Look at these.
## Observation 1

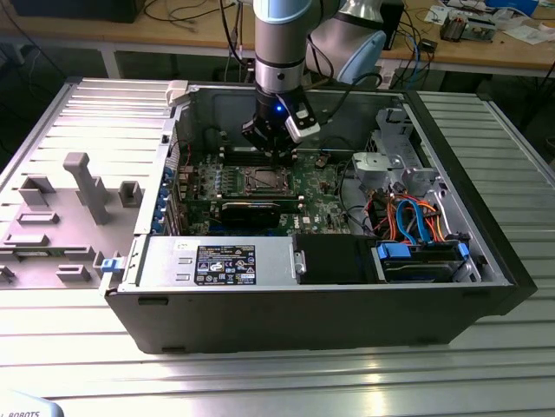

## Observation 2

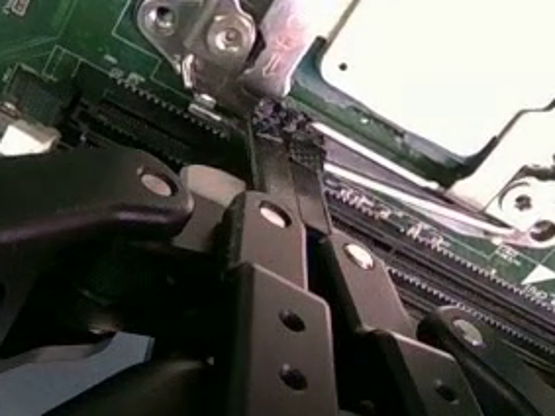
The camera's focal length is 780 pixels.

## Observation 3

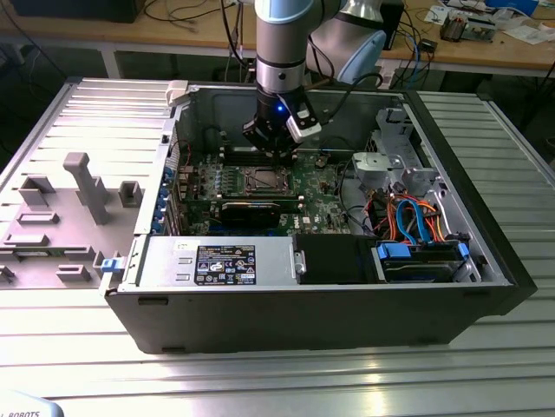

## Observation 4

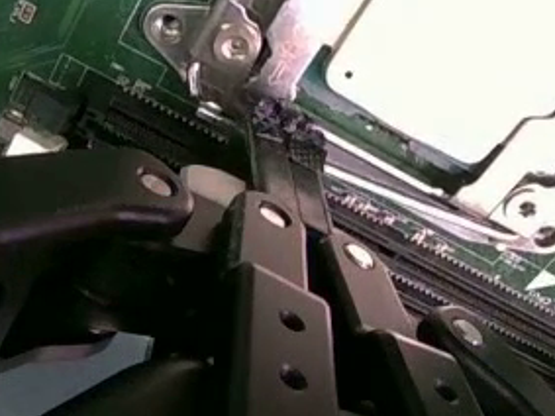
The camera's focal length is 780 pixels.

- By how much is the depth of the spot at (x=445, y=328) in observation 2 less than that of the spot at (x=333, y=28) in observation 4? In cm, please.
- 2.1 centimeters.
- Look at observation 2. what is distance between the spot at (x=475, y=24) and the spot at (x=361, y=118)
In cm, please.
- Approximately 2.9 centimeters.
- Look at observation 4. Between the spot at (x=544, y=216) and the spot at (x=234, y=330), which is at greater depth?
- The spot at (x=544, y=216).
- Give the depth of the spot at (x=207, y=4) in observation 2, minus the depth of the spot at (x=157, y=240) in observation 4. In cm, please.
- 3.4 centimeters.
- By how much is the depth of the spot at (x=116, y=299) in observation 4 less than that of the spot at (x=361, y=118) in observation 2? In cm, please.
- 5.0 centimeters.
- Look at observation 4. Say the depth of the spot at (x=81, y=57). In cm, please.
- Approximately 15.1 centimeters.
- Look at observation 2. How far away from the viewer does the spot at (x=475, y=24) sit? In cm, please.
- Approximately 14.3 centimeters.
